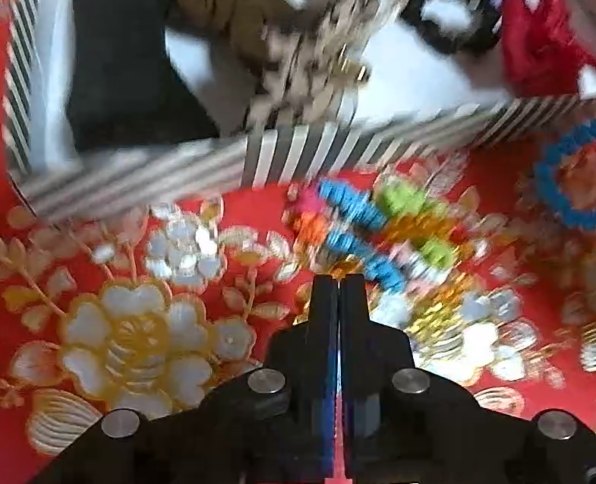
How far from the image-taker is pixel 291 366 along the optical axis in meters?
0.091

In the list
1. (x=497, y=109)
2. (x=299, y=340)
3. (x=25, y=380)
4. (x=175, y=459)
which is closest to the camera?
(x=175, y=459)

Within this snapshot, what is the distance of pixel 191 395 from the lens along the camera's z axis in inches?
5.74

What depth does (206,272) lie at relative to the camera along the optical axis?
0.162 metres

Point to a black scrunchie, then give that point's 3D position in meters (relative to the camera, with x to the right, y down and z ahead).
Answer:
[451, 23], at (0.087, -0.123, 0.235)

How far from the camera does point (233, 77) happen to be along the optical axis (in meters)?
0.193

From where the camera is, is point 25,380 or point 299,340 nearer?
point 299,340

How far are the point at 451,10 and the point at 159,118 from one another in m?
0.189

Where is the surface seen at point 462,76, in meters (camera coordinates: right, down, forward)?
(0.085, -0.084, 0.219)

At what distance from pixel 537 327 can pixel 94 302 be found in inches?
6.72

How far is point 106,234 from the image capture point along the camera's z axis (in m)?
0.161

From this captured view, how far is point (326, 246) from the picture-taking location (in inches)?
6.79

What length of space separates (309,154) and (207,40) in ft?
0.279

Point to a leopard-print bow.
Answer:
[318, 53]

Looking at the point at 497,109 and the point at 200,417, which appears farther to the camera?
the point at 497,109

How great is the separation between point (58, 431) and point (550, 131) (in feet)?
0.826

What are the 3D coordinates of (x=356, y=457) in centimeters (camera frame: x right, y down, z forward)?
(0.9, 3.7, 7.3)

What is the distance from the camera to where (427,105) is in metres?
0.206

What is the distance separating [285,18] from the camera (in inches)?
7.67
